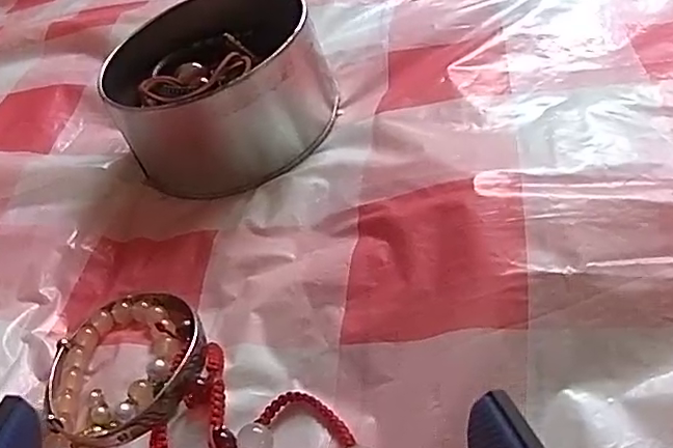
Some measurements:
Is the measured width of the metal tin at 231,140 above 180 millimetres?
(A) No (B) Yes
A
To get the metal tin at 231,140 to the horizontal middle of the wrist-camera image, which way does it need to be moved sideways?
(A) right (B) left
A
